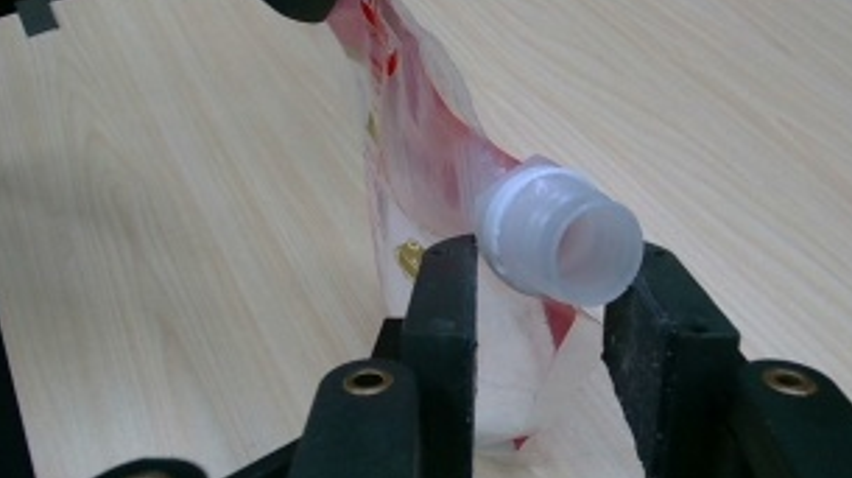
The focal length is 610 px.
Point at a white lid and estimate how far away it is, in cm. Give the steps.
Pixel: (560, 236)
Edge pixels: (517, 290), (595, 187)
Size in the image = sqrt((595 - 517)^2 + (290 - 187)^2) = 129 px
Actual size: about 1.8 cm
Depth = focal length * actual size / size in the image = 610 * 1.8 / 129 = 8.5 cm
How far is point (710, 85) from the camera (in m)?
0.391
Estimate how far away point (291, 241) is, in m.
0.323
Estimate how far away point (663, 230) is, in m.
0.328
